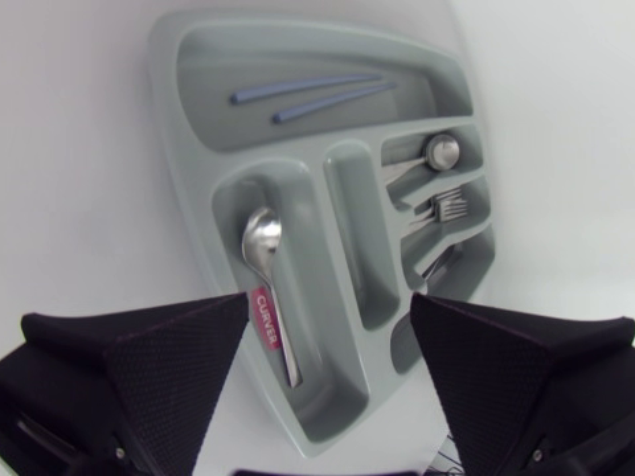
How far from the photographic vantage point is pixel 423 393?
0.354 meters

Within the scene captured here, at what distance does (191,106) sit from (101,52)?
0.067m

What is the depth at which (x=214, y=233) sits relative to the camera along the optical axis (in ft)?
0.426

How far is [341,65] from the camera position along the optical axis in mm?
228

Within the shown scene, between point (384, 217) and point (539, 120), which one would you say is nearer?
point (384, 217)

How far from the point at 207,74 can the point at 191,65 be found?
0.014 metres

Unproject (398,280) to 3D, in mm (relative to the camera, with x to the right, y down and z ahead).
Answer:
(58, 31, 209)

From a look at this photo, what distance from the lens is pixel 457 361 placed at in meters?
0.077

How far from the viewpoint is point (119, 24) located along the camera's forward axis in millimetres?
112

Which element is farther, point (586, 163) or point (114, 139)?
point (586, 163)

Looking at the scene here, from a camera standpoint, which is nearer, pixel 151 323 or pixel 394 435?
pixel 151 323

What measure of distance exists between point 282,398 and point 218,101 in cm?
17.7

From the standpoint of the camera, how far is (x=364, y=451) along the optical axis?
0.268m

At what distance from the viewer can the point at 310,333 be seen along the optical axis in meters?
0.205

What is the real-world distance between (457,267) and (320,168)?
275 millimetres

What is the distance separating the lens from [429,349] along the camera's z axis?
9.5 cm

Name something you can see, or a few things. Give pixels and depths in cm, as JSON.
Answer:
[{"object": "spoon", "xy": [263, 245], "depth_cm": 16.9}, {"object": "organizer", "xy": [180, 146], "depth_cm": 11.7}]

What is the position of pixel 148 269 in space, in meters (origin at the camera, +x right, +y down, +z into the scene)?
(-0.088, 0.017, 0.139)
